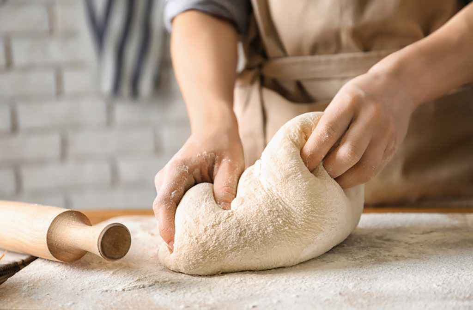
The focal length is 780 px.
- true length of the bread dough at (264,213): 23.0 centimeters
